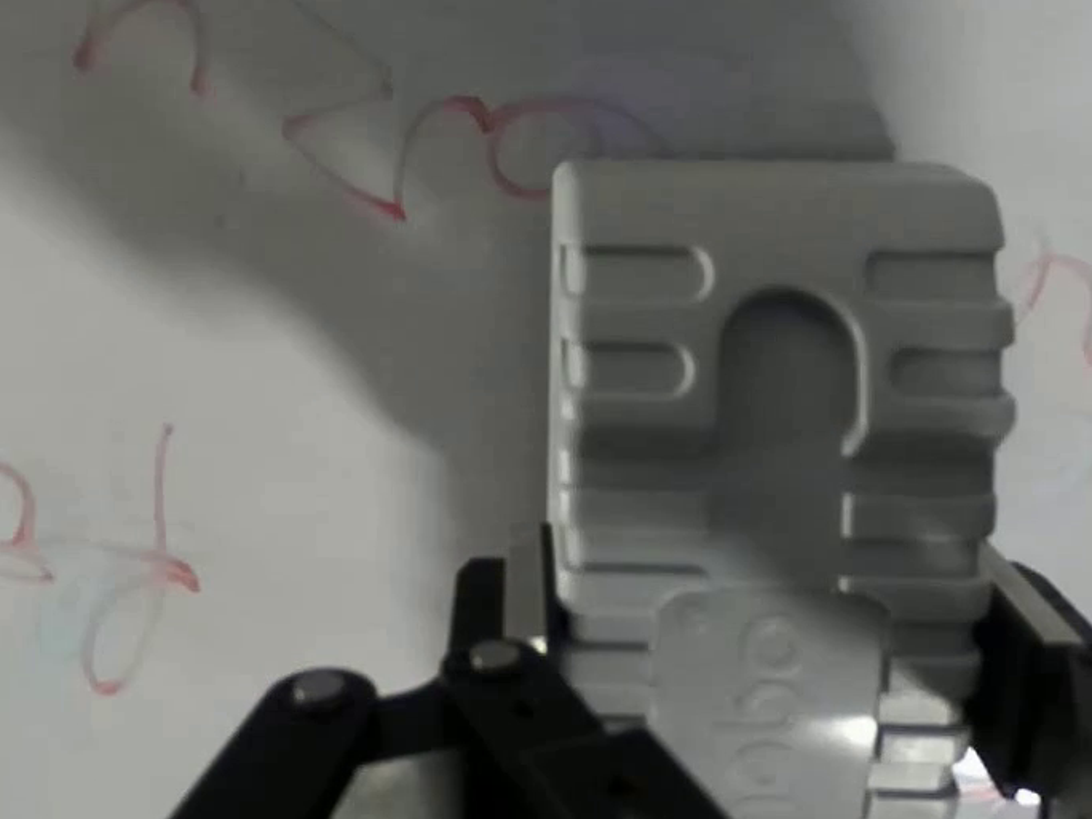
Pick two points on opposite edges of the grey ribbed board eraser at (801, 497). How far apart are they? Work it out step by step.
Real size ≈ 5.7 cm
Endpoints: (549, 497), (993, 497)
Size in pixels = 993 - 549 = 444 px
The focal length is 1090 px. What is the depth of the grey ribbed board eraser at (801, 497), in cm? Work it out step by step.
Depth = focal length * real size / size in pixels = 1090 * 5.7 / 444 = 14.0 cm
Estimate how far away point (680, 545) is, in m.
0.14
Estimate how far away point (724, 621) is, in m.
0.14
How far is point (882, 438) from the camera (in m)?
0.14
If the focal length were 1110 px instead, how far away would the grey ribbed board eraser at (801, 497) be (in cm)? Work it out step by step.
Depth = focal length * real size / size in pixels = 1110 * 5.7 / 444 = 14.2 cm
